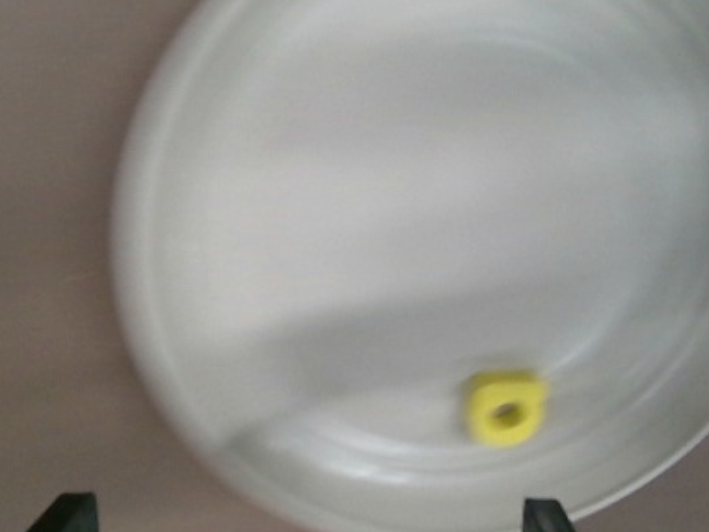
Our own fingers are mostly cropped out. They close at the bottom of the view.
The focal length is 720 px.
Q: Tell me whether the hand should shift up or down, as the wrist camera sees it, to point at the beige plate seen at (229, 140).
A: up
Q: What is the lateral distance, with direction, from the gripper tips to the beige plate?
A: left 0.025 m
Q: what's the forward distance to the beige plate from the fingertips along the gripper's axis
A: around 0.040 m
